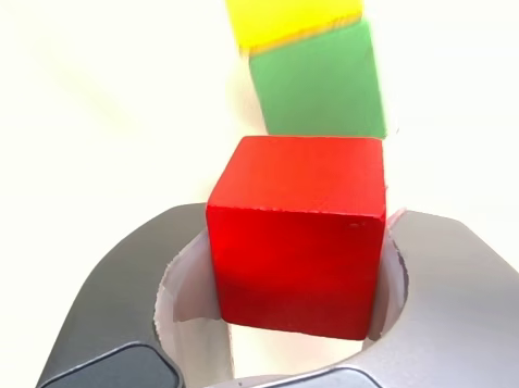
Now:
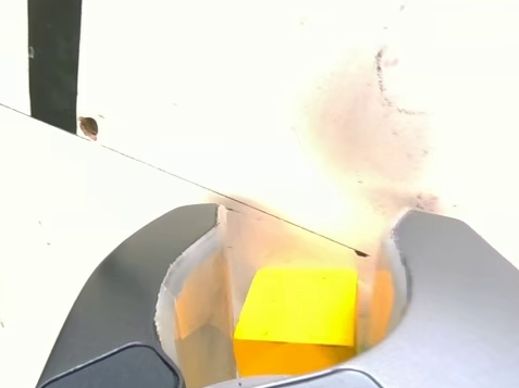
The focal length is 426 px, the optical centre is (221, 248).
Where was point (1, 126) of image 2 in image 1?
out of view
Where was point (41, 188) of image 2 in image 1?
out of view
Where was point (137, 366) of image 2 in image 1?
on the gripper
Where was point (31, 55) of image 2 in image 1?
out of view
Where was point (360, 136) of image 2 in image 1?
out of view
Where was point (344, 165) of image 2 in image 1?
out of view
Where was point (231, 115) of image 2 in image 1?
out of view
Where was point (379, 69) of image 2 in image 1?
out of view
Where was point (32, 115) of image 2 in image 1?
out of view
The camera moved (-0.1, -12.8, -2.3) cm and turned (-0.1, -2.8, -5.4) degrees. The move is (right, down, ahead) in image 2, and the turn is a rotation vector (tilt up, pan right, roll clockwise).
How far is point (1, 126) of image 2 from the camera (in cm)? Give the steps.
Match in image 1: out of view, so can't triangulate
Depth: about 17.1 cm
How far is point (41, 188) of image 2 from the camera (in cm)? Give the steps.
Match in image 1: out of view, so can't triangulate
Depth: about 18.3 cm
